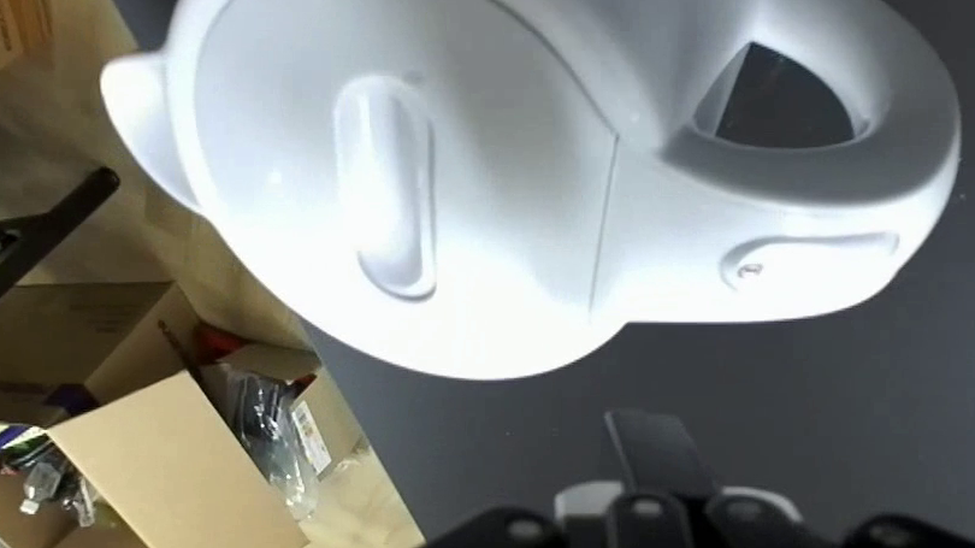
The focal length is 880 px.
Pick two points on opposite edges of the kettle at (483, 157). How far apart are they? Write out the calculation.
Physical size ≈ 19.5 cm
Edges: (136, 157), (957, 157)
Size in the image = 957 − 136 = 821 px
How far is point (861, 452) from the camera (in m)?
0.46
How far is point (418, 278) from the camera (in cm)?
21.4
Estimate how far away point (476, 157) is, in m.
0.18
